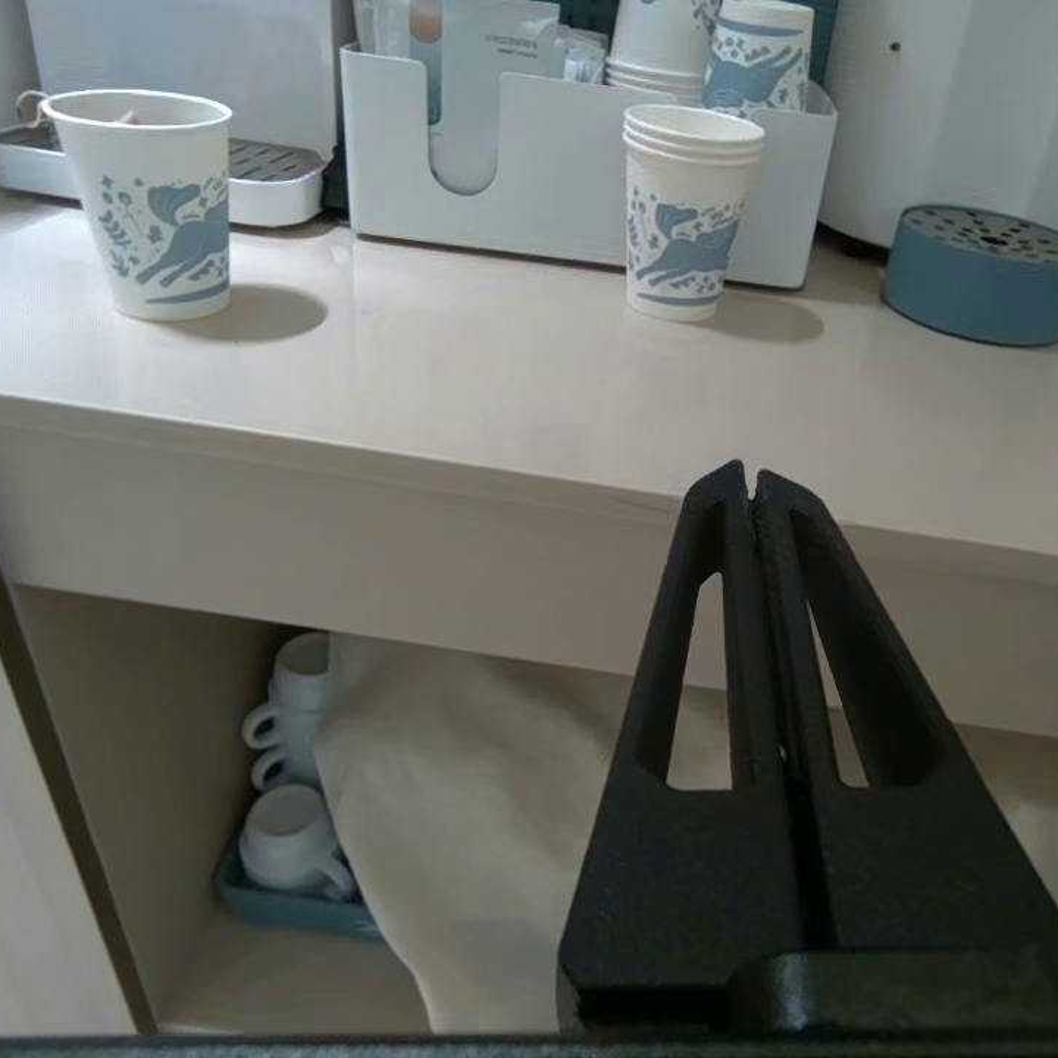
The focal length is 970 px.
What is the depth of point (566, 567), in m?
0.404
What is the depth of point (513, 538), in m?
0.397
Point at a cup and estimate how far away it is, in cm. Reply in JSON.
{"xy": [141, 137], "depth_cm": 39.7}
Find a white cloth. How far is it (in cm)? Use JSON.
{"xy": [468, 739], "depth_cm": 67.6}
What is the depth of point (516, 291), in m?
0.540
